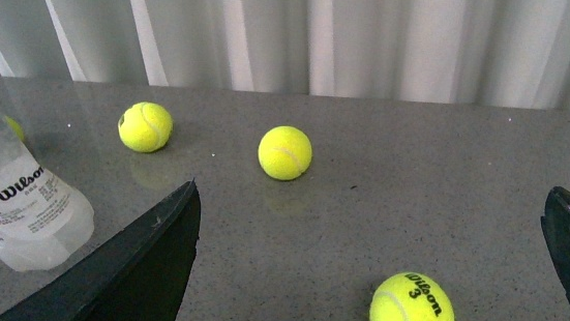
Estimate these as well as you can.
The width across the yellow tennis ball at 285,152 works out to 67mm.
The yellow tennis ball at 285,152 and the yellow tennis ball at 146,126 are 195mm apart.
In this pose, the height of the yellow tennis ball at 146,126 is 62mm.
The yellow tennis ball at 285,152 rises 60mm from the table.
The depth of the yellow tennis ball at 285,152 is 499mm.
